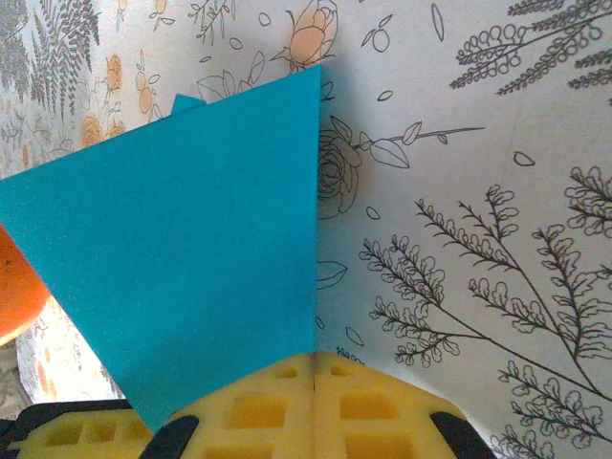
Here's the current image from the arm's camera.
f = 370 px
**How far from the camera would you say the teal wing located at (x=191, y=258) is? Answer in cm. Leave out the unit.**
9.8

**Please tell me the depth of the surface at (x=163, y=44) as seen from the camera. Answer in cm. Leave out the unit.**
16.0

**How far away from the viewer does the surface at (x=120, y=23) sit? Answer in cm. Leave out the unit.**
18.5

